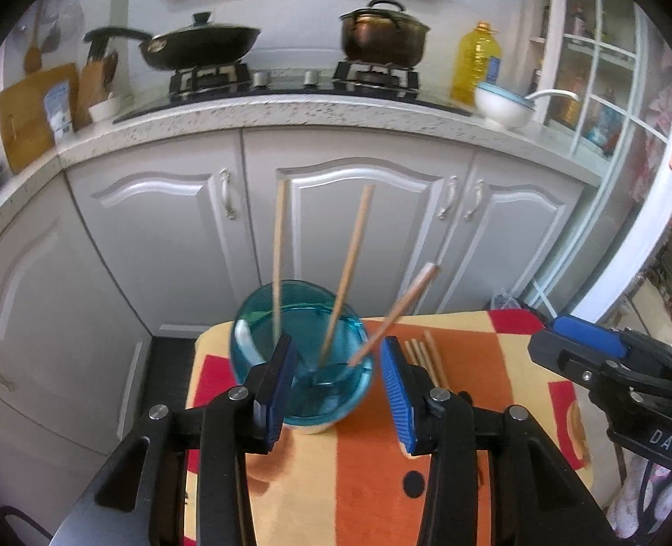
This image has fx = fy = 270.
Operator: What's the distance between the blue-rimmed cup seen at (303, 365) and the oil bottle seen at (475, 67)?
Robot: around 989 mm
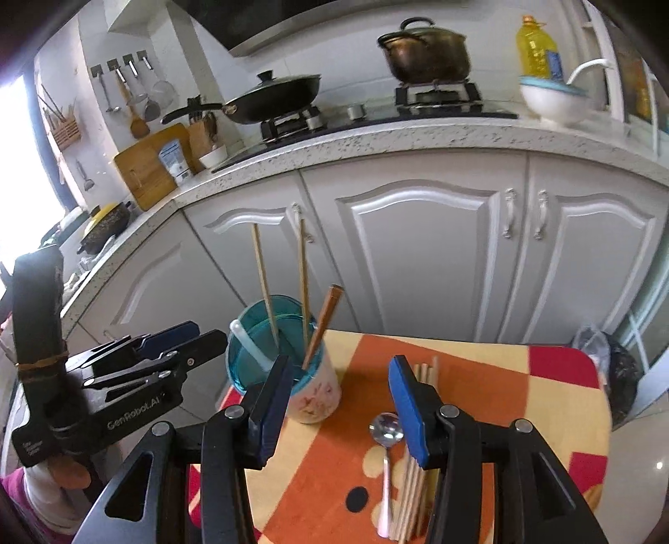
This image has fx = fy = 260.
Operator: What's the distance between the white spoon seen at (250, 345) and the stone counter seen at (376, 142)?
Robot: around 363 mm
